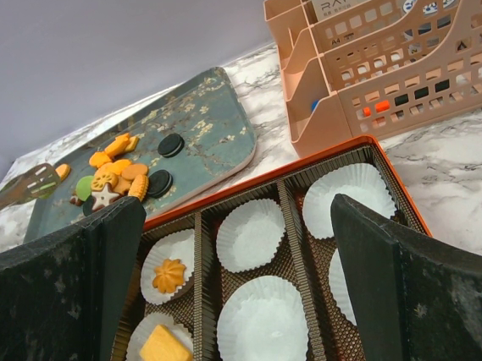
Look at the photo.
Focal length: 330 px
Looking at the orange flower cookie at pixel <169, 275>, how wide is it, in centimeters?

3.5

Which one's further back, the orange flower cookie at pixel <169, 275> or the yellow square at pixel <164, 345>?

orange flower cookie

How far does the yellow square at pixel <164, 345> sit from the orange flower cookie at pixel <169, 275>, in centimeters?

7.5

